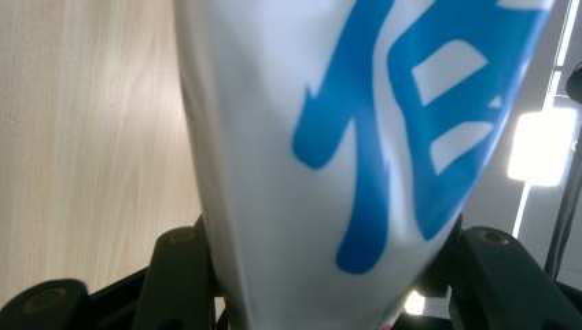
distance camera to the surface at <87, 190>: 6.3 inches
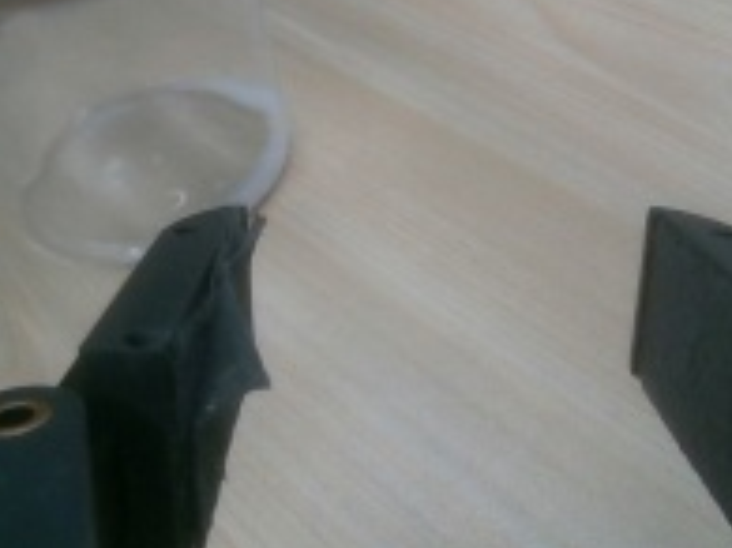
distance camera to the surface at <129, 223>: 8.1 inches
